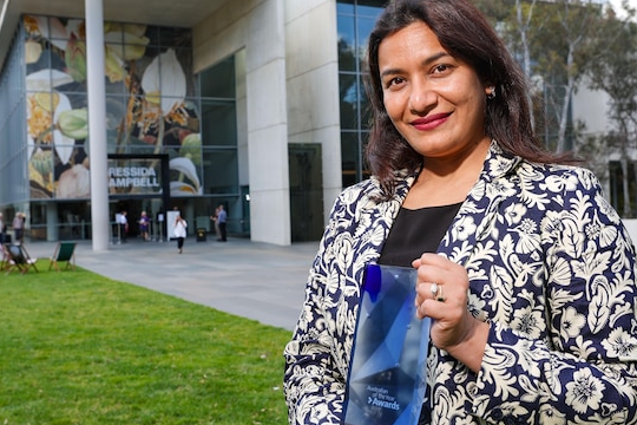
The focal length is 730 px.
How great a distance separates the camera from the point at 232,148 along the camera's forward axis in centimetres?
3816

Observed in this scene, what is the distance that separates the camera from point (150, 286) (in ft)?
52.5

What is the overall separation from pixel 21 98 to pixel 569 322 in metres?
38.1

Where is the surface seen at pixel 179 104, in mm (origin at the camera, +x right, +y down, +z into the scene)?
(-7212, -5639, 37973)

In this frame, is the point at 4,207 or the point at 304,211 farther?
the point at 4,207

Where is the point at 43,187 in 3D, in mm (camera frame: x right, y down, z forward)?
(-13042, -1214, 34813)

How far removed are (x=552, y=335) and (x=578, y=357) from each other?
79 millimetres

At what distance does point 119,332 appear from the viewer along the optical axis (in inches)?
388

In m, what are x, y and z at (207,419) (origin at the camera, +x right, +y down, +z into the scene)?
(-0.87, 1.63, 5.77)

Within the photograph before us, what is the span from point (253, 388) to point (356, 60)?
26.8m

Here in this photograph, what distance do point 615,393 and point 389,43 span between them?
93 centimetres

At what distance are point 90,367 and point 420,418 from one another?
22.3 feet

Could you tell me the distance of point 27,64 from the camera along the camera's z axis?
116ft

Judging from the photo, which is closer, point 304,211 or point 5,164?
point 304,211

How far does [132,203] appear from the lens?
38.0m

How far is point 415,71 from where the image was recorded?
1.66 metres

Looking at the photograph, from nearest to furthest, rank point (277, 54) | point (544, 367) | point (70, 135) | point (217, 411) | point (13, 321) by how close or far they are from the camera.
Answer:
1. point (544, 367)
2. point (217, 411)
3. point (13, 321)
4. point (277, 54)
5. point (70, 135)

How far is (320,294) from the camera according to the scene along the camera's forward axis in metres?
1.85

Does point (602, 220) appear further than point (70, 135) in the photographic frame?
No

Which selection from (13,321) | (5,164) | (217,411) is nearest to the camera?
(217,411)

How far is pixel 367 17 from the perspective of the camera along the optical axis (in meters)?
32.3

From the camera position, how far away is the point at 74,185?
35.3 metres

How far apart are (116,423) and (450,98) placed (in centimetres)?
487
